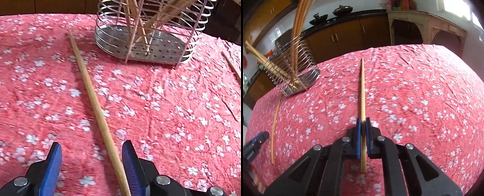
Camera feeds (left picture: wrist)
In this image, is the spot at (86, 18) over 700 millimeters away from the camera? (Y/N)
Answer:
N
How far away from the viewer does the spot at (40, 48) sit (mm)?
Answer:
211 millimeters
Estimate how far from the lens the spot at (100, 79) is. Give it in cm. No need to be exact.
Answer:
20 centimeters
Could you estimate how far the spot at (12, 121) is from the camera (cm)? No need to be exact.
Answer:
14 centimeters
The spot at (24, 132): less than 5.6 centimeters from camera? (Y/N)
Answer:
N
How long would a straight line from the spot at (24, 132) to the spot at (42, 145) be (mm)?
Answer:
20 millimeters
